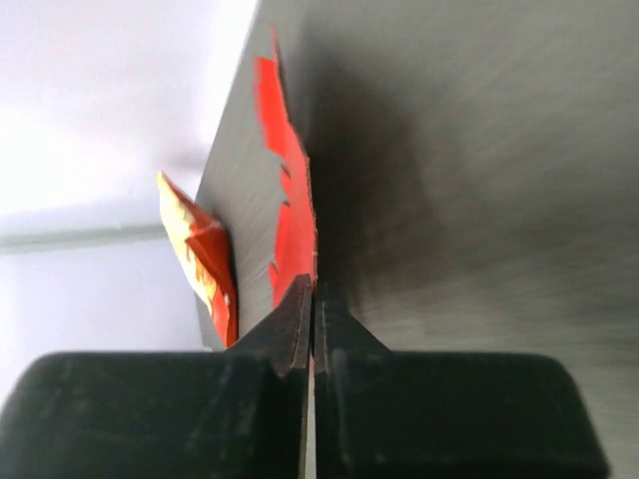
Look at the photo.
depth of point (28, 391) - 3.2 cm
point (72, 29) depth (from camera) - 35.3 cm
distance from camera to point (153, 305) - 91.2 cm
spatial distance point (153, 305) to point (493, 224) - 91.0 cm
point (24, 73)/point (492, 279) farther from lens - point (24, 73)
farther from viewpoint point (493, 224) vs point (38, 189) - point (38, 189)
measured distance point (492, 279) to point (28, 391) - 14.3 cm
